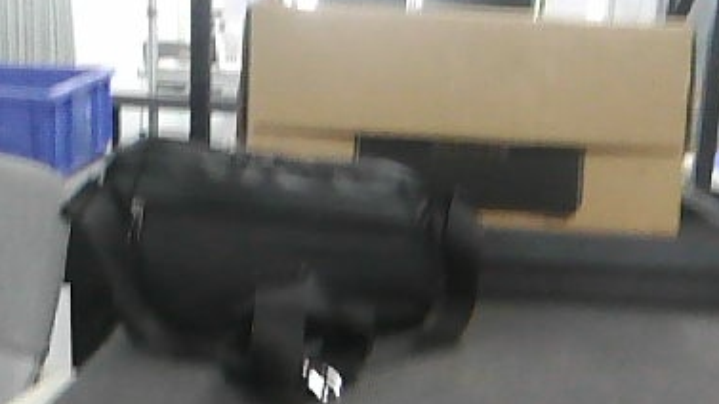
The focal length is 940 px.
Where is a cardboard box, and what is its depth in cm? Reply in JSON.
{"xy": [346, 80], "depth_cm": 93.9}
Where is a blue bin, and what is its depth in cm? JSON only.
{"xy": [37, 113], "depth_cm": 146.2}
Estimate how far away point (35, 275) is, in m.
1.171
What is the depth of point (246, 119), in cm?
95.4
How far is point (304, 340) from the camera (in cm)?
73.1
